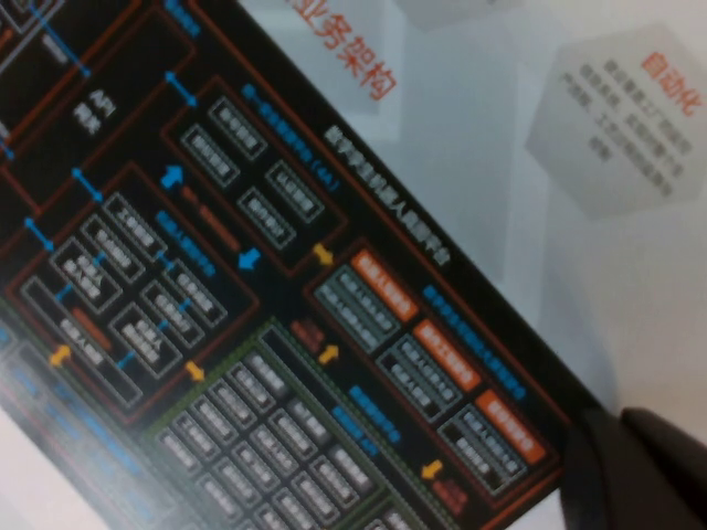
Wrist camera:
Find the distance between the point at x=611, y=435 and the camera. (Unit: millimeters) 101 mm
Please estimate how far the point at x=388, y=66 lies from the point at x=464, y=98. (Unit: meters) 0.016 m
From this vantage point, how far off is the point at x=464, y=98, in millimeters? 123 mm
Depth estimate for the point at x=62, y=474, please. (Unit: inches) 5.5 in
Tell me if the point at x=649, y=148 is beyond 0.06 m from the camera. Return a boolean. True
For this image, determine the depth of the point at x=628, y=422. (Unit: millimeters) 108 mm
